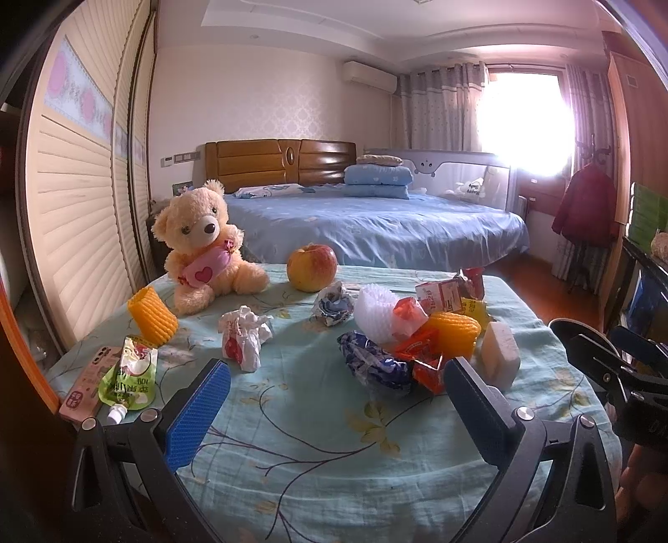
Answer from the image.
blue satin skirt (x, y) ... Blue satin skirt not visible
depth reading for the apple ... 48.3 centimeters
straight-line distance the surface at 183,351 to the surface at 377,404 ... 28.2 centimeters
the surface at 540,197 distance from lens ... 194.1 centimeters
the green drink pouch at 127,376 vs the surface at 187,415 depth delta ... 14.8 centimeters
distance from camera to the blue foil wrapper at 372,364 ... 27.4 centimeters
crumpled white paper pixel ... 244,336
